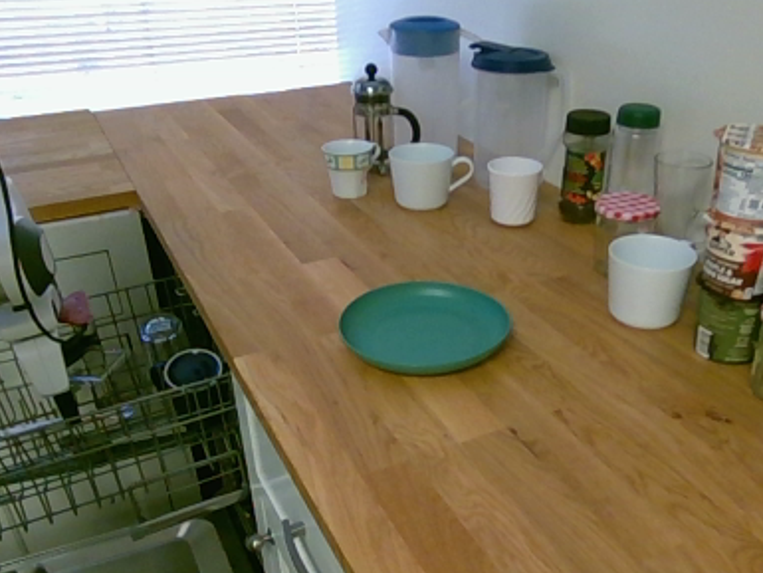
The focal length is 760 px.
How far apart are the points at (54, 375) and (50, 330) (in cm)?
5.6
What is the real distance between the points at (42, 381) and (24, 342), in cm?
5.3
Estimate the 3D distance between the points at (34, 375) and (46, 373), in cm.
1.3
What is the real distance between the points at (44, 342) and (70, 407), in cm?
16.1
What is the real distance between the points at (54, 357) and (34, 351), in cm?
2.3
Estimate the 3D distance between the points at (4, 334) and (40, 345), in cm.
4.0
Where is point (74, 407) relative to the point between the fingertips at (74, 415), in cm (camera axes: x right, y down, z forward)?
0.9, -1.2, -1.9
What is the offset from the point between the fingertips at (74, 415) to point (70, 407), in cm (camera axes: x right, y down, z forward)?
0.5, -1.2, -2.2
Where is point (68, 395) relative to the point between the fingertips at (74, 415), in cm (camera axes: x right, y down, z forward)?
0.9, -2.9, -3.5
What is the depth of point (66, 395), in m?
1.049
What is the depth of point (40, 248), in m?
0.861
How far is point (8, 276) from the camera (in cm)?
83.7
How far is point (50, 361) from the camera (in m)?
0.937
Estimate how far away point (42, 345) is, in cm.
93.0
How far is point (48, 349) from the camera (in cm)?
93.3
